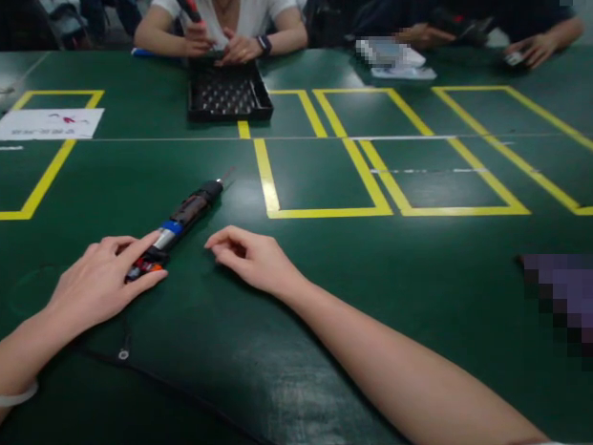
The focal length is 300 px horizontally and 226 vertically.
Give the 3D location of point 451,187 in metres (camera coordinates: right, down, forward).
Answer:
(0.246, -0.074, 0.590)

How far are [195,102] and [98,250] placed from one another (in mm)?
583

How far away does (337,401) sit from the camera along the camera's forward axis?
28.6 centimetres

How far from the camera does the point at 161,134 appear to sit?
0.60 meters

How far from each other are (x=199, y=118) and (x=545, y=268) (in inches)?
26.59

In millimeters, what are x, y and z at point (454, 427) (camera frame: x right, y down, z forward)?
(109, 195, 238)

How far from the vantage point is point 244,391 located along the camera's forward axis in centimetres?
27.0

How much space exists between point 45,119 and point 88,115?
0.09 m

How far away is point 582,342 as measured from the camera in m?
0.43

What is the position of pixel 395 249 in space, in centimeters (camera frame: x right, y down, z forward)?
(13.1, 5.1, 46.3)

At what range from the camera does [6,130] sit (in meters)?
0.54

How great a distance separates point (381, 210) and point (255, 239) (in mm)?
249

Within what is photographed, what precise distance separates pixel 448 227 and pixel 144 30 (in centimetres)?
110.2

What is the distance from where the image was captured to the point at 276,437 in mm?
253

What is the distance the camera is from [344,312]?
30.7 cm

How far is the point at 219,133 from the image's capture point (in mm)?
631

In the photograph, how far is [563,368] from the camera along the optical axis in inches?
16.49
